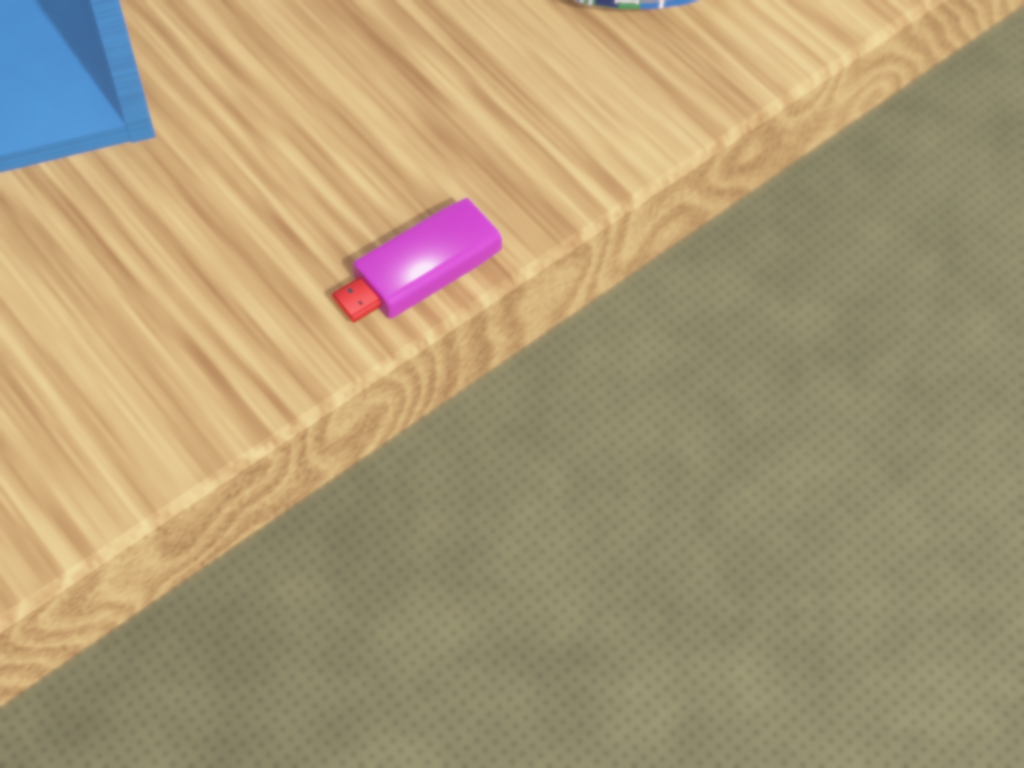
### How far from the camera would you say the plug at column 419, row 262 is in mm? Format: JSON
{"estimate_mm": 339}

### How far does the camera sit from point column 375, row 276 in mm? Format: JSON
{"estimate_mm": 337}

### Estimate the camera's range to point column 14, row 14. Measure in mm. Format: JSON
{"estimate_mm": 375}

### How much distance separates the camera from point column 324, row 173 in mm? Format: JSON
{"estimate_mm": 359}

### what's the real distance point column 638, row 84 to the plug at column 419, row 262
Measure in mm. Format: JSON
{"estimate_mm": 72}

